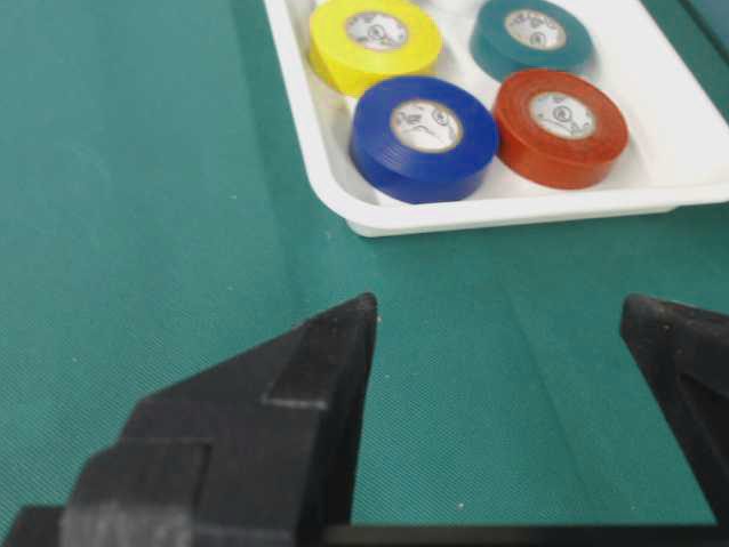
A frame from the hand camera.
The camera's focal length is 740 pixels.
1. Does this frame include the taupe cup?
No.
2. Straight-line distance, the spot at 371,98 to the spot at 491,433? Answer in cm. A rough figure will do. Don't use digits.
Eighteen centimetres.
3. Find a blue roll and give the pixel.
424,136
